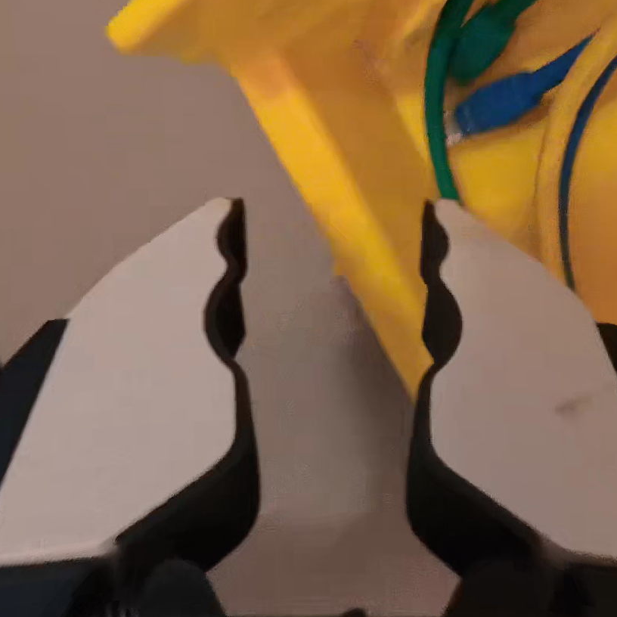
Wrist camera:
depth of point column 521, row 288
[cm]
9.9

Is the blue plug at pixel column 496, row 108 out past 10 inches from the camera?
No

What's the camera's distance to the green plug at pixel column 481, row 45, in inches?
5.7

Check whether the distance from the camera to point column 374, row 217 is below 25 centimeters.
Yes

